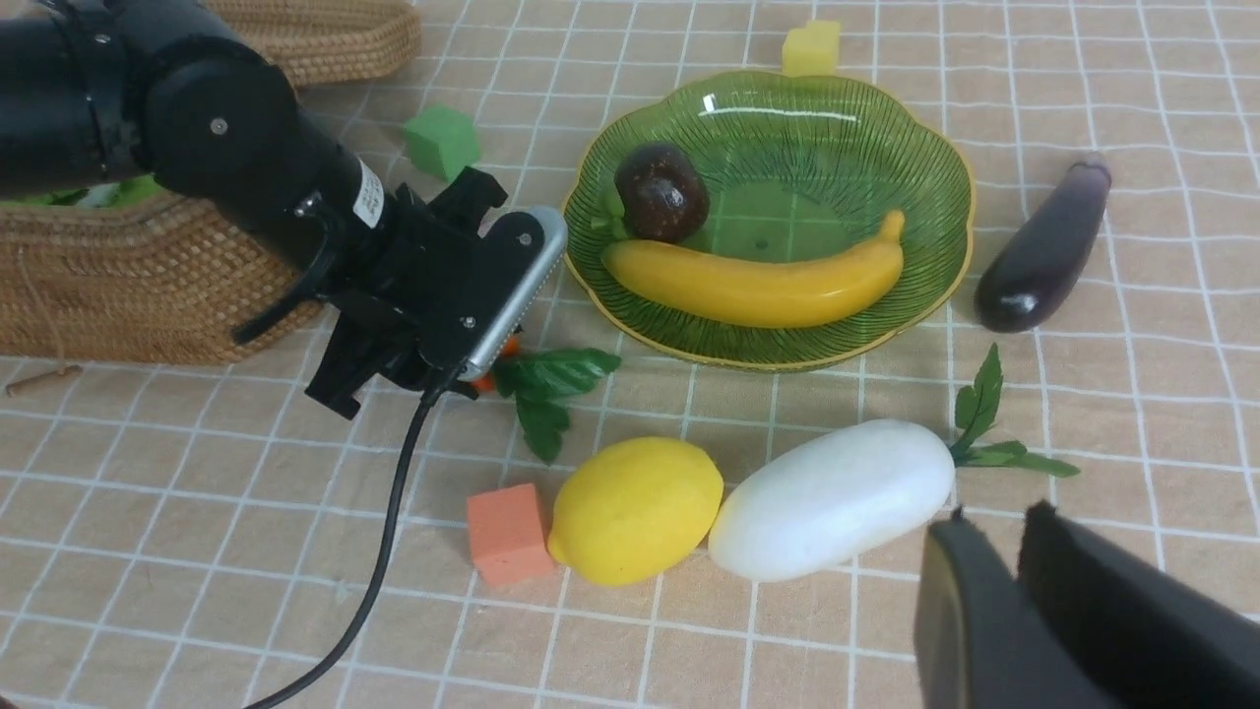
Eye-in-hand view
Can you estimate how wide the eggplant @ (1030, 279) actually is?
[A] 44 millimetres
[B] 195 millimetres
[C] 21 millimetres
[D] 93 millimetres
A

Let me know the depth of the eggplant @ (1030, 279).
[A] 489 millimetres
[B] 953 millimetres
A

